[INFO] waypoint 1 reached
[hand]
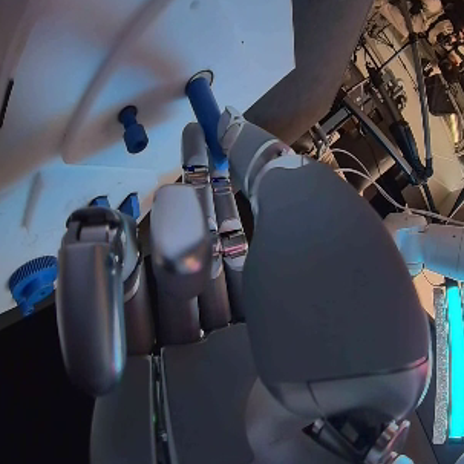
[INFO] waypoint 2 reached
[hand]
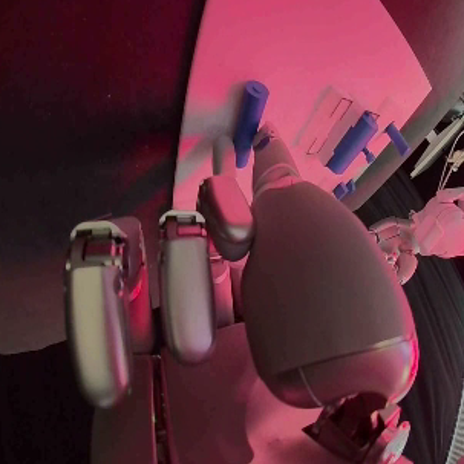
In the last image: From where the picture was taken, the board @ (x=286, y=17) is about 8.1 centimeters away.
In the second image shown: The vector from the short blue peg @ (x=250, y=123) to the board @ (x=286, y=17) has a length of 5.2 centimeters.
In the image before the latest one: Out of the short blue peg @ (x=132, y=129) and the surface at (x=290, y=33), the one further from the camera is the surface at (x=290, y=33).
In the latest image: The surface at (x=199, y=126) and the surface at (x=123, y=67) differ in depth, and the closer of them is the surface at (x=123, y=67).
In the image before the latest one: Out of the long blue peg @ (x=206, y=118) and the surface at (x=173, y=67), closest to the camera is the surface at (x=173, y=67).
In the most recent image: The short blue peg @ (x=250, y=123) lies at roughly 10.9 centimeters from the camera.
